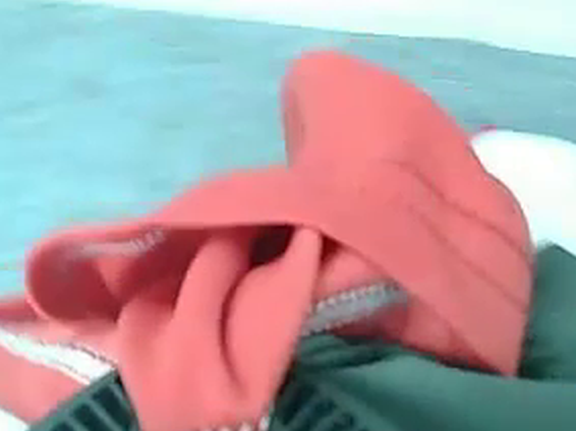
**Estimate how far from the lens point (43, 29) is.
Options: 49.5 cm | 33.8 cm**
49.5 cm

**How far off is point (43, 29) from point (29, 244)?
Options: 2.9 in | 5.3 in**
5.3 in

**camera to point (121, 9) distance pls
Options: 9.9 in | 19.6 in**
19.6 in

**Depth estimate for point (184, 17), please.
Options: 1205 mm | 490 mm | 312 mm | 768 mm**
490 mm

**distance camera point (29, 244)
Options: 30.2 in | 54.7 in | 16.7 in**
16.7 in

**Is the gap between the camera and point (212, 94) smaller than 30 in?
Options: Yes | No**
Yes

